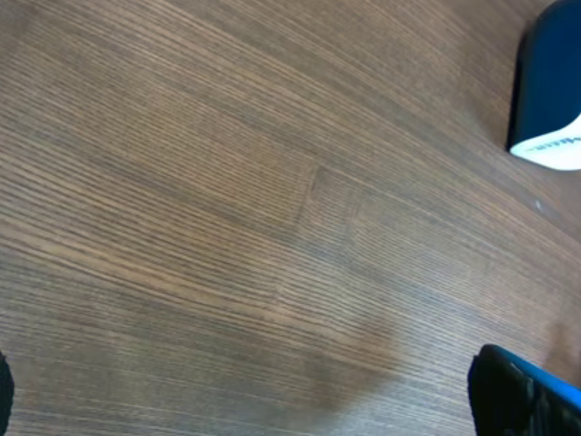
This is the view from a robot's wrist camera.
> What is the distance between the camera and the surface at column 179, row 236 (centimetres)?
22.7
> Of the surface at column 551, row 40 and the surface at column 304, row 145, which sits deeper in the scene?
surface at column 551, row 40
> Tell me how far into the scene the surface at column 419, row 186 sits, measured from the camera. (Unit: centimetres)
31.8
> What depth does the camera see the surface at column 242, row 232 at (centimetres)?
24.6
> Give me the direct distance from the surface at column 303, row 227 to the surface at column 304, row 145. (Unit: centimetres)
4.7
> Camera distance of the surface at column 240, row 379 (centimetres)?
24.7
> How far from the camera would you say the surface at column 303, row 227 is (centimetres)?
26.8
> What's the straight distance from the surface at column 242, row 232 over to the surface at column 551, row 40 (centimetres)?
26.5
